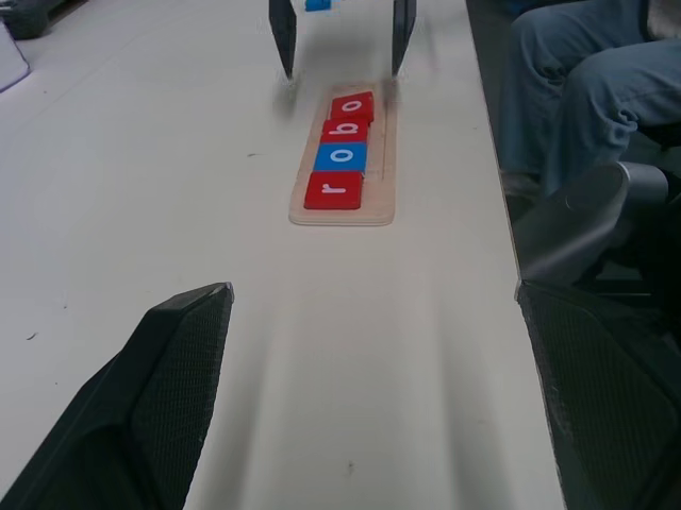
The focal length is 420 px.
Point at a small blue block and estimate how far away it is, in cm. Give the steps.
Position in the image: (334, 156)
Edge pixels: (317, 156), (366, 157)
Apparent size = √((366 - 317)² + (157 - 156)²) = 49 px
Physical size ≈ 3.0 cm
Depth = focal length · physical size / apparent size = 420 · 3.0 / 49 = 25.7 cm
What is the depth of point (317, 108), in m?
0.301
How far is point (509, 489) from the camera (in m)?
0.132
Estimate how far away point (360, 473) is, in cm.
13.9
